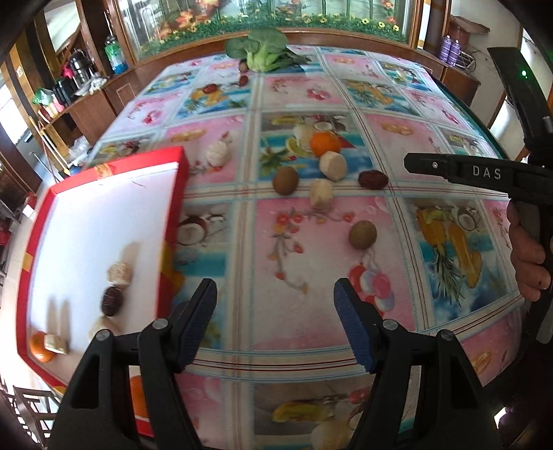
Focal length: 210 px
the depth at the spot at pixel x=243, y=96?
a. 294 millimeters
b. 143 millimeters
a.
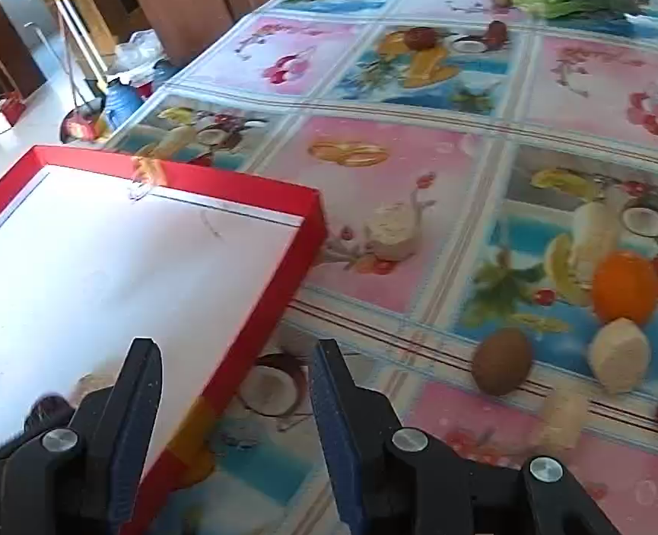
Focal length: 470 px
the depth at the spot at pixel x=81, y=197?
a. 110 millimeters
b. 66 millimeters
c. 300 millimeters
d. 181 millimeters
c.
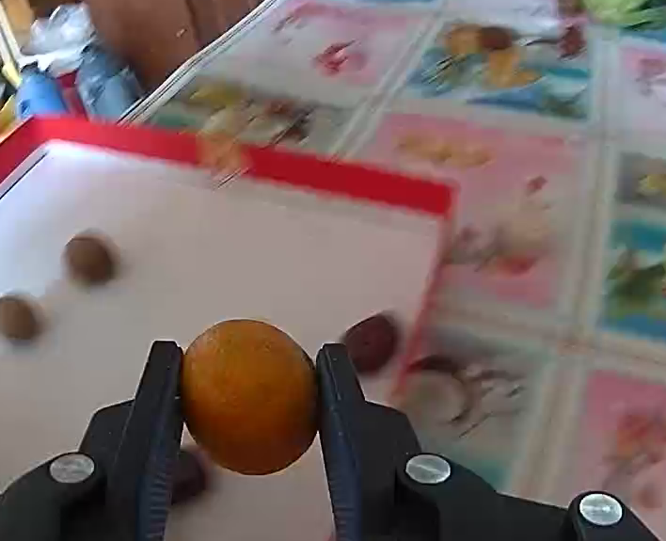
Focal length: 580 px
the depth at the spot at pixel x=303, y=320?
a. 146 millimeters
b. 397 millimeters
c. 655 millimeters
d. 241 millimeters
d.
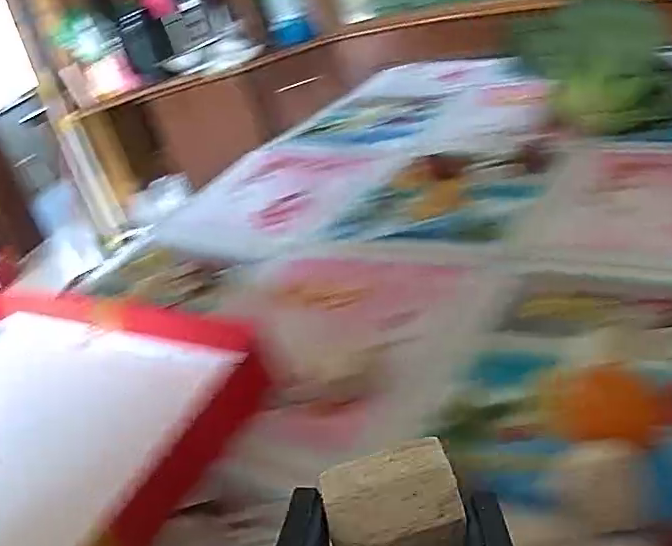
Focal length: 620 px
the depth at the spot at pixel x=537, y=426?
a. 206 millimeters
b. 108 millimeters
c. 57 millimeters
a.
